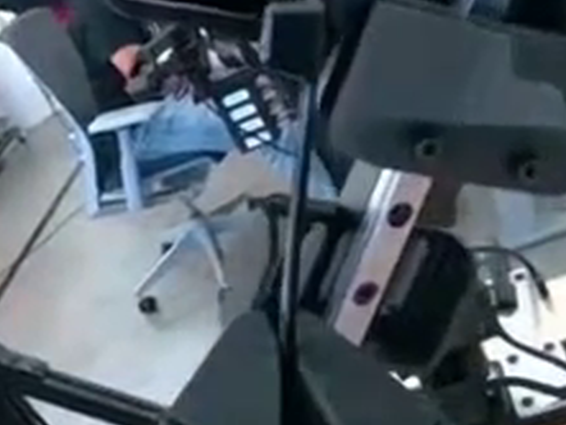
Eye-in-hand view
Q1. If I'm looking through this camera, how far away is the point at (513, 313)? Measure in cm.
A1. 78.8 centimetres.

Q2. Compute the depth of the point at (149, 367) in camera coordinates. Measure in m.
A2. 2.944 metres.

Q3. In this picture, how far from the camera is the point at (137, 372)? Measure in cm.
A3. 294.5 centimetres.

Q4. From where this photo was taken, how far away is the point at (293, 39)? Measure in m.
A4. 0.173 metres.

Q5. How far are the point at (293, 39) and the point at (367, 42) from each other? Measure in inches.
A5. 0.7 inches.

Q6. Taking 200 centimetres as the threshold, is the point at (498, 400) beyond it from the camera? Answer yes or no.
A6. No.

